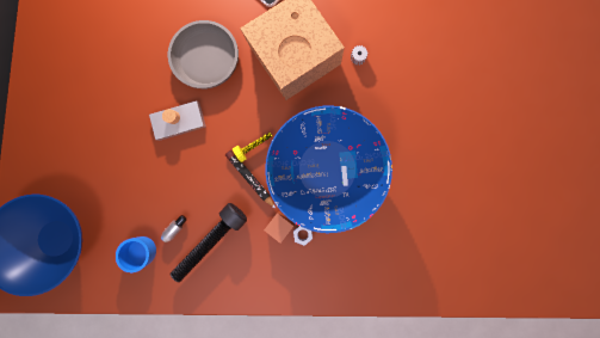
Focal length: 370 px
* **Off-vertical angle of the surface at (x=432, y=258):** 90 degrees
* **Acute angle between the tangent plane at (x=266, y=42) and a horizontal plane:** 0 degrees
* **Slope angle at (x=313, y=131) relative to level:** 50 degrees
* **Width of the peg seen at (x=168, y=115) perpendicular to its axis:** 2 cm
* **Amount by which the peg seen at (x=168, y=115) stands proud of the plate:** 2 cm
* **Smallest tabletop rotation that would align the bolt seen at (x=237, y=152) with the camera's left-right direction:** 32 degrees
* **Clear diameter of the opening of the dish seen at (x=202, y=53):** 10 cm
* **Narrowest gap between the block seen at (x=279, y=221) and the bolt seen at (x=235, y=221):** 3 cm
